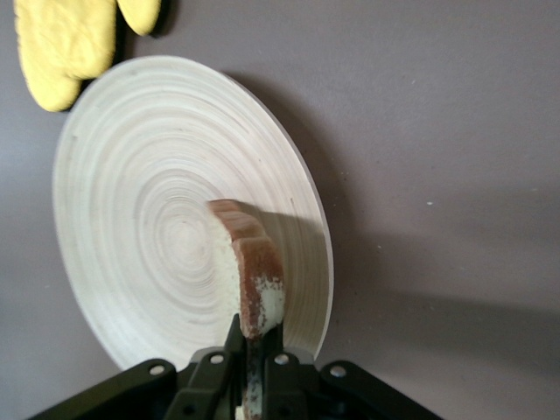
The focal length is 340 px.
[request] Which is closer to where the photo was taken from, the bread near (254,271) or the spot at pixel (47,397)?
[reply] bread near (254,271)
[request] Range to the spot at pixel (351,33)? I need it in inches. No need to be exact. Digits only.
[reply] 8
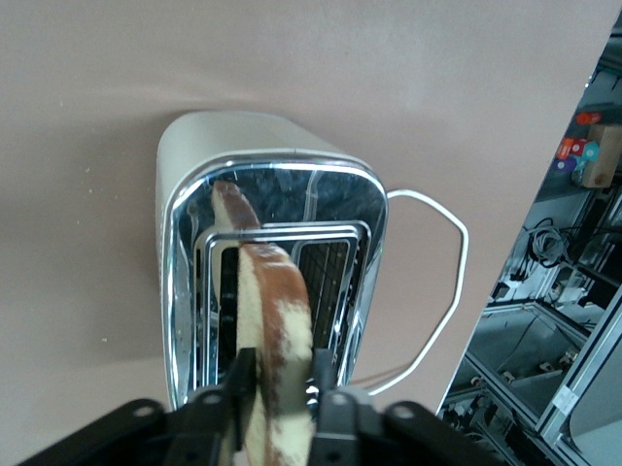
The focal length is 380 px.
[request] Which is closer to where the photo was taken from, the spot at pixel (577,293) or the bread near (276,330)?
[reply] bread near (276,330)
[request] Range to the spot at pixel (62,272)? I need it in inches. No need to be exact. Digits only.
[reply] 15
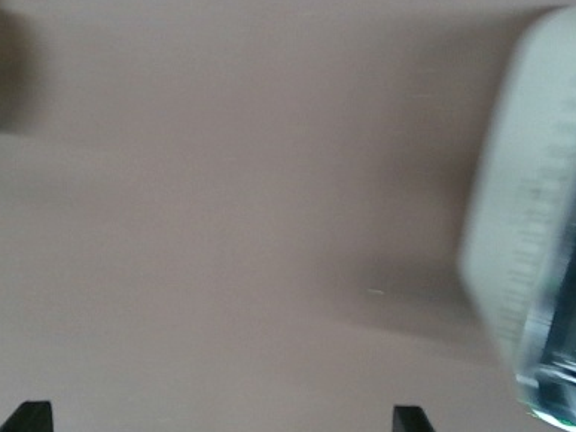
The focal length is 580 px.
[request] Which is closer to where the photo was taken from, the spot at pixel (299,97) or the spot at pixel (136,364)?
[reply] spot at pixel (299,97)
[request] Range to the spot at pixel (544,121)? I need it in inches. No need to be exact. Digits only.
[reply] 14
